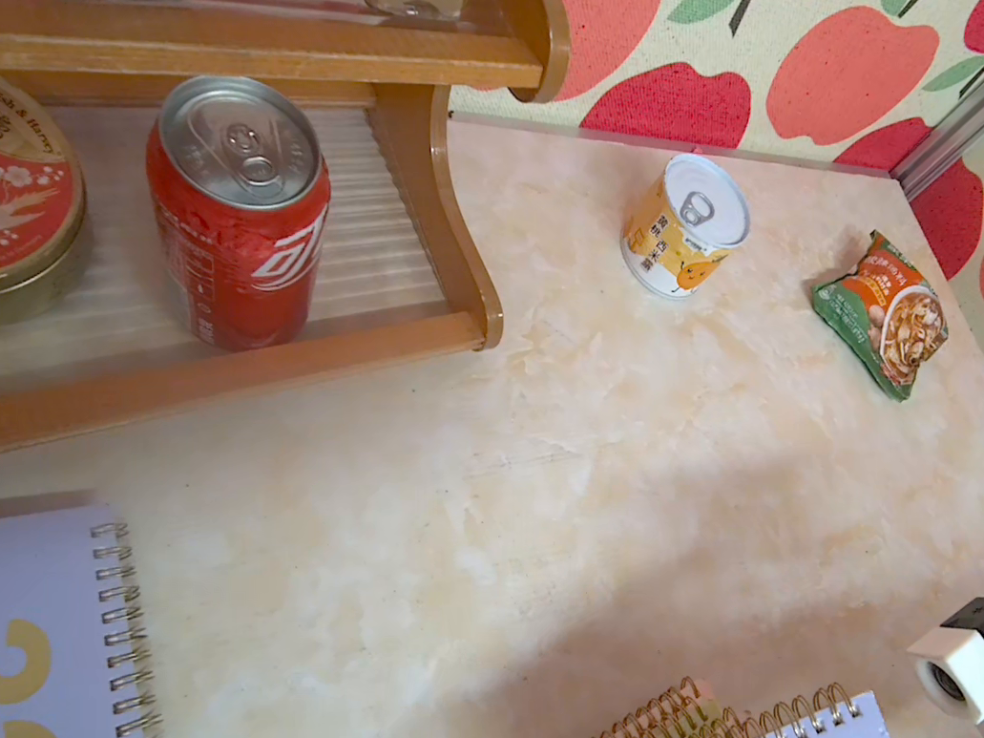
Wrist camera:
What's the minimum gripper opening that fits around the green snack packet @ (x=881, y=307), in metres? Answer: 0.108 m
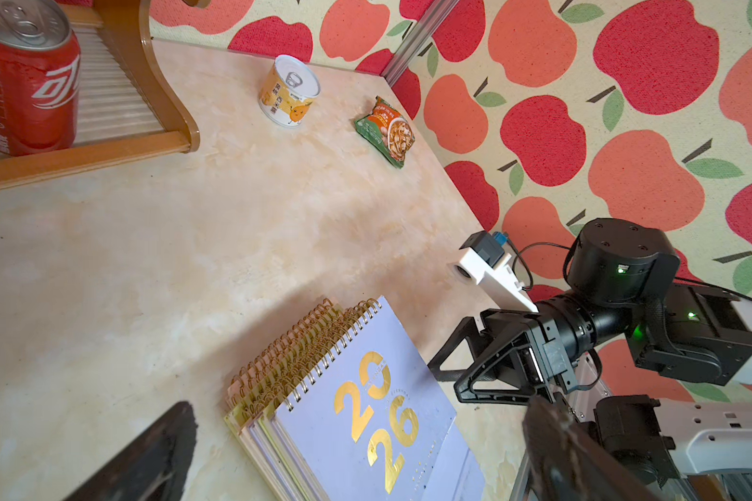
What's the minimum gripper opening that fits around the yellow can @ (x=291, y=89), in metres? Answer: 0.068 m
